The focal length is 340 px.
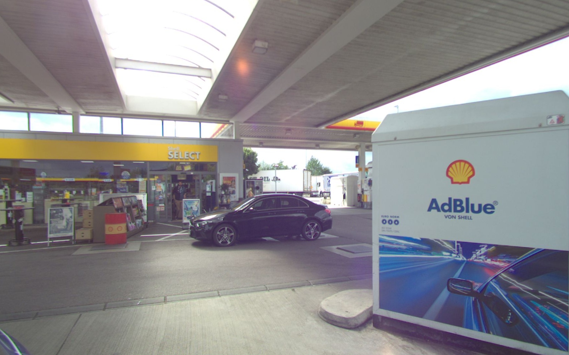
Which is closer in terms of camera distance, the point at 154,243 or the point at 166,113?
the point at 154,243

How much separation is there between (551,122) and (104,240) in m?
10.6

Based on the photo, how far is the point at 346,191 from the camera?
27.1m

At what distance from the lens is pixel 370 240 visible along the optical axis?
10221mm

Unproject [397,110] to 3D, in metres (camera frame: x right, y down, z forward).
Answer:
(1.21, -0.70, 3.62)

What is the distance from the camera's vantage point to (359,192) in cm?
2611

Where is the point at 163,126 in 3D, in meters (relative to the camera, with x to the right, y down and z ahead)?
(-5.92, -2.45, 16.62)

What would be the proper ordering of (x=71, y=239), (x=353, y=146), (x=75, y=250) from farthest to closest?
(x=353, y=146), (x=71, y=239), (x=75, y=250)

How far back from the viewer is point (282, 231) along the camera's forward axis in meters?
10.0

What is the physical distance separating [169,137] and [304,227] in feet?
29.9

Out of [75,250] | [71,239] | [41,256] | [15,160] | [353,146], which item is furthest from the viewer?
[353,146]

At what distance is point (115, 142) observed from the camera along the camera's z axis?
1538 cm

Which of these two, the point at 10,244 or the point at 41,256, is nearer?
the point at 41,256

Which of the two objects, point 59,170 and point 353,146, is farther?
point 353,146

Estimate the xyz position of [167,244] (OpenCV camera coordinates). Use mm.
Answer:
(-3487, 1961, 10065)

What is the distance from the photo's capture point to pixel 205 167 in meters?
20.8

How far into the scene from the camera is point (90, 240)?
10.1 metres

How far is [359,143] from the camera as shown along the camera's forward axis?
85.1 ft

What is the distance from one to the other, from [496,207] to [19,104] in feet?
55.8

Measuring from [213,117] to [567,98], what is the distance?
15.3 meters

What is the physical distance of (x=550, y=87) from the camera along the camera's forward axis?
2795 mm

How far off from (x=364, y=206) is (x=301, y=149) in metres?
8.23

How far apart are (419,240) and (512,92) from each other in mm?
8025
